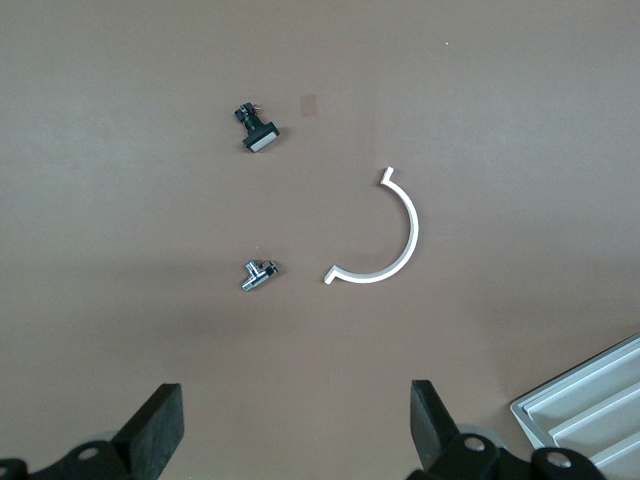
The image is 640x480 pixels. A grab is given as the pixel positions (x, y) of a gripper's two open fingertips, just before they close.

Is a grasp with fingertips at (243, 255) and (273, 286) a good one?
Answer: Yes

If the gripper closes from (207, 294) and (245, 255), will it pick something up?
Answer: No

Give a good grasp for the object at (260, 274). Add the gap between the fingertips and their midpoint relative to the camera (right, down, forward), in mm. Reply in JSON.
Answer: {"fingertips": [[245, 257], [267, 285]], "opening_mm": 55, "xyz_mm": [-102, 41, 594]}

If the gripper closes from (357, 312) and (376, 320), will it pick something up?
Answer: No

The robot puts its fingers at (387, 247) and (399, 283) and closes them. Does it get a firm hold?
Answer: Yes

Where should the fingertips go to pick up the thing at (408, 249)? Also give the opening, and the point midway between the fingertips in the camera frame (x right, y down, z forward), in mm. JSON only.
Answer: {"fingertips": [[395, 247], [413, 258]], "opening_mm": 32, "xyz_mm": [124, 13, 587]}

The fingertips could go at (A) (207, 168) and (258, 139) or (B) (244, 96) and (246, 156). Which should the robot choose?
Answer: B

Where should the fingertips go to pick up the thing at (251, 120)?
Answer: [[231, 143], [282, 112]]

